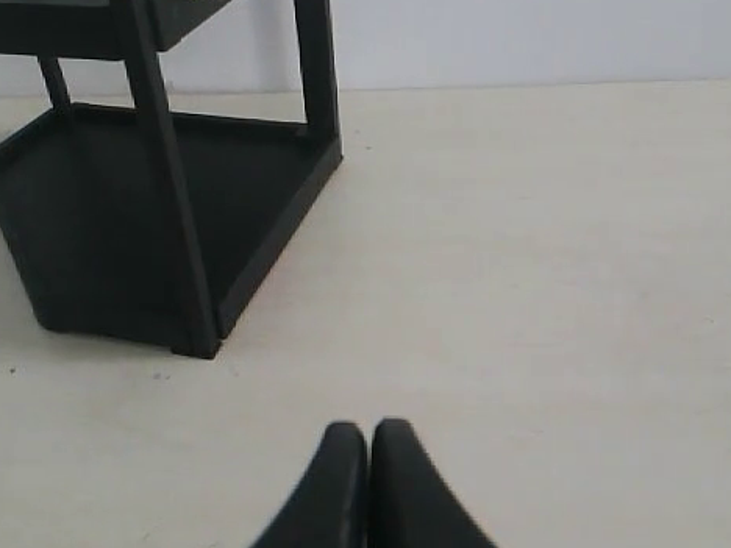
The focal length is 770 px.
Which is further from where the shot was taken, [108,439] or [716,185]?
[716,185]

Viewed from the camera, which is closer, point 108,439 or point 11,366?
point 108,439

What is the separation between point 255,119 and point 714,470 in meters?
0.40

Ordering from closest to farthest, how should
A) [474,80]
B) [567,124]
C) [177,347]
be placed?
[177,347] < [567,124] < [474,80]

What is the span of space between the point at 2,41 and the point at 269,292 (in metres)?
0.19

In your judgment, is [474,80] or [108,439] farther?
[474,80]

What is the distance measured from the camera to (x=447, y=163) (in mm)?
557

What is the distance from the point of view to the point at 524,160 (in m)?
0.56

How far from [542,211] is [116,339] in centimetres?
27.2

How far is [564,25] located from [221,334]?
0.41 m

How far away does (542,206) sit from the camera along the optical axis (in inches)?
19.74

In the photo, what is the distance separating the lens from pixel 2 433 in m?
0.36

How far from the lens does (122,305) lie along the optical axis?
409 mm

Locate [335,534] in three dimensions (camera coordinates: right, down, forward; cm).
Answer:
(-0.3, 2.8, 8.3)

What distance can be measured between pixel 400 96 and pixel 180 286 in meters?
0.35

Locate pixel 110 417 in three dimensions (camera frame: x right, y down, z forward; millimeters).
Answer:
(-121, 68, 369)

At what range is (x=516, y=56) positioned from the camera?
0.65m

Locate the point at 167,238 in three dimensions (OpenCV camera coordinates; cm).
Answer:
(-9.0, -1.6, 35.3)

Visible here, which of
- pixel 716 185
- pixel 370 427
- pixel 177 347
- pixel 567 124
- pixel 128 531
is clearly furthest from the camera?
pixel 567 124

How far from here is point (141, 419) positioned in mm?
367

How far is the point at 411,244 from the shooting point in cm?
47.4

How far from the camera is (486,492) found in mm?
321

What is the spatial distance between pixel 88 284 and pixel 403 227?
19.2 centimetres
